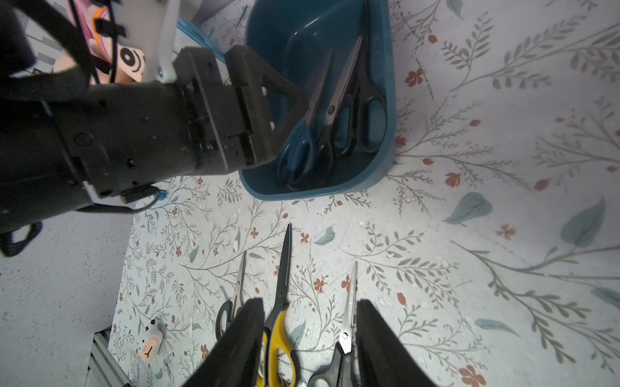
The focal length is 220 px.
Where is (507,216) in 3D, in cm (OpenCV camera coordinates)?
(14.9, 1.9, 16.1)

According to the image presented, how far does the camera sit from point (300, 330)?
0.239 metres

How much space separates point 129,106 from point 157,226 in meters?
0.429

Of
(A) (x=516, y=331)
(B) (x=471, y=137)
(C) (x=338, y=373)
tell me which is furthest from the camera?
(C) (x=338, y=373)

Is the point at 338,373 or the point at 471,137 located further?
the point at 338,373

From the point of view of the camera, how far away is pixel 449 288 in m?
0.173

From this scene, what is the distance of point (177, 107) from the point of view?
131mm

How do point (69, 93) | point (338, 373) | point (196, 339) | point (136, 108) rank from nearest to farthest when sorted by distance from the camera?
point (69, 93), point (136, 108), point (338, 373), point (196, 339)

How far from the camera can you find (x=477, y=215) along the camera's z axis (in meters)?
0.170

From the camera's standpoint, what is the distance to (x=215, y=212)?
0.356 meters

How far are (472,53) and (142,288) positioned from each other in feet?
2.082

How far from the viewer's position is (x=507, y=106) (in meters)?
0.171

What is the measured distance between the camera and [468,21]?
19.5 cm

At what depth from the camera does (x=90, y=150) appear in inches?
3.99

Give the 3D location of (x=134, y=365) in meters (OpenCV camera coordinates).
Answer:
(-0.337, 0.321, 0.421)

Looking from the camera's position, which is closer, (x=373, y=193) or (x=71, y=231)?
(x=373, y=193)

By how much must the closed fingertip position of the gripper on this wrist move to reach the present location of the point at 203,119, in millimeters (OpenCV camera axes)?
(-64, -91, 38)

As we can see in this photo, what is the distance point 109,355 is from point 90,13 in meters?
0.646

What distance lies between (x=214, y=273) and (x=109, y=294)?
1.554 ft

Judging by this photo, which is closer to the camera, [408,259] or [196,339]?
[408,259]

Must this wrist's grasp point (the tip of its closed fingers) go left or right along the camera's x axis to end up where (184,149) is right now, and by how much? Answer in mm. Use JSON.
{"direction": "left", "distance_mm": 77}

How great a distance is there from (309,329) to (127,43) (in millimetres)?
276

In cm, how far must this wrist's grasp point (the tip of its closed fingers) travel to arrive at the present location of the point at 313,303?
15.5

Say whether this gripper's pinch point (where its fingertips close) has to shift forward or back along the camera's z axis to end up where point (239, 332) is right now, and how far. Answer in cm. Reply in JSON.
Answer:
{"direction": "back", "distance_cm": 2.3}

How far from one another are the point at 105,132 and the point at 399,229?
0.215m

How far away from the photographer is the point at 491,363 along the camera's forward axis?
0.154m

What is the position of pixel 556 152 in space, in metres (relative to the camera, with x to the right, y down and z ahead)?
(0.175, -0.024, 0.152)
